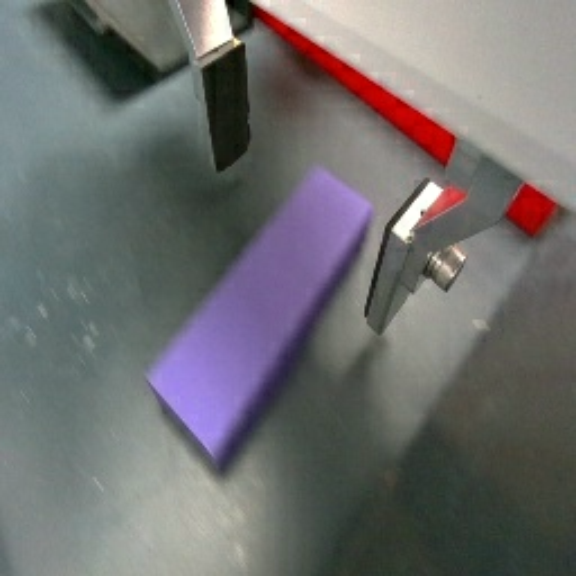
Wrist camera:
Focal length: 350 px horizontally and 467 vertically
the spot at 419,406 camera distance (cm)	13.5
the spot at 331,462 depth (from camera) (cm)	12.5
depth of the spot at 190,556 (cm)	11.2
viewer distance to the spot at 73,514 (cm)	11.6
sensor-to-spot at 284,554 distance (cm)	11.3
